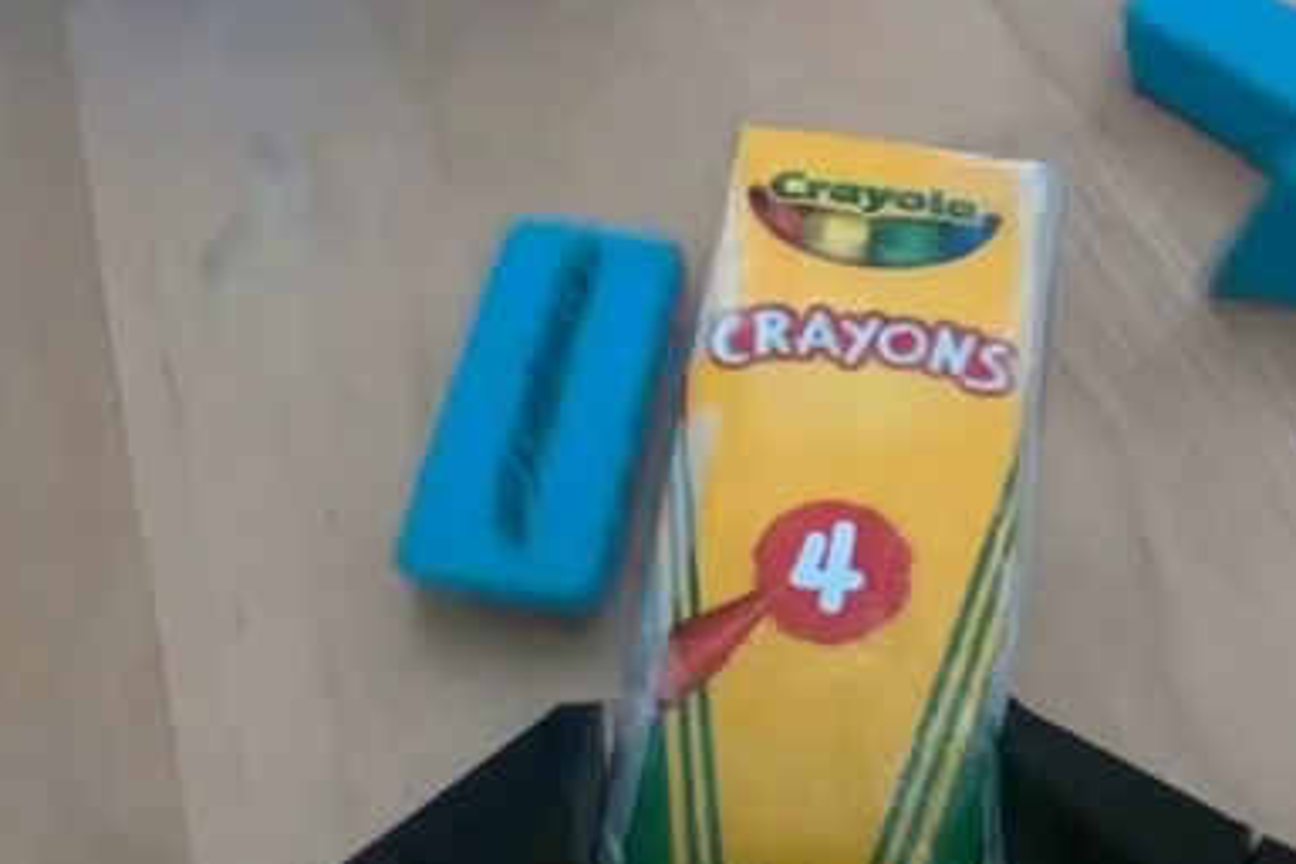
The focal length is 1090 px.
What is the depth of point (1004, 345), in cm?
11.5
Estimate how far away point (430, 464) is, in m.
0.116
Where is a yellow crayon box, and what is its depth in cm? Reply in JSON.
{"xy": [808, 723], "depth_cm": 9.6}
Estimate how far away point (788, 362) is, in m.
0.113
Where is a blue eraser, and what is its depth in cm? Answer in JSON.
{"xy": [538, 447], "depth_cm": 11.7}
